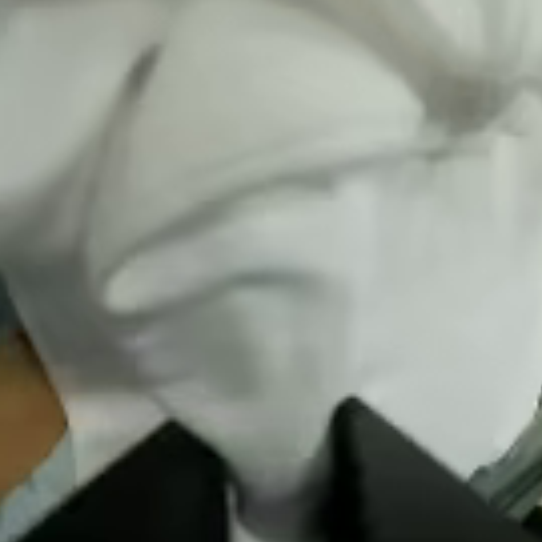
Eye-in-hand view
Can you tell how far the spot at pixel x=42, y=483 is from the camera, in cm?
18.1cm.

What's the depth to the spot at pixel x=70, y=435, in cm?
17.9cm.

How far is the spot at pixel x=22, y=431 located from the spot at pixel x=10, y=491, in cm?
1.3cm.

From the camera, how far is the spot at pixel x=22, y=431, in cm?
16.9cm.

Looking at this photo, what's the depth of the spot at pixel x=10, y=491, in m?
0.174m.

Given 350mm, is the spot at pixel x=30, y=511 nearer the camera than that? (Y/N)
Y.

